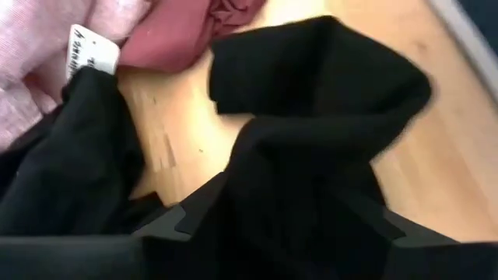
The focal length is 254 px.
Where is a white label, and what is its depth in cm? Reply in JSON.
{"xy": [90, 51], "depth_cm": 19.4}
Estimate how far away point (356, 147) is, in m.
0.095
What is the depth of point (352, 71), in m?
0.122
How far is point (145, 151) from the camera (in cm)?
19.9
